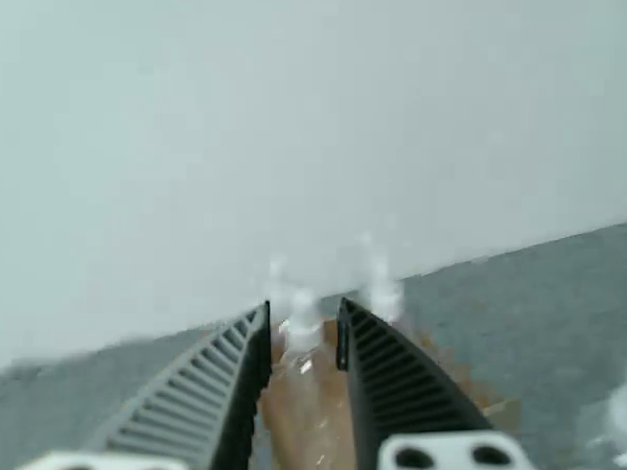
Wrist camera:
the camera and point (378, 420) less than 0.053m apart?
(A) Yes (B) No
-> (B)
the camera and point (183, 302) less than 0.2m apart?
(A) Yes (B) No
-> (B)
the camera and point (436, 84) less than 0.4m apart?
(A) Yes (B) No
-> (B)
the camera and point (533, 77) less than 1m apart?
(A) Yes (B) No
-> (A)
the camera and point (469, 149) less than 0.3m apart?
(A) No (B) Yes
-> (A)
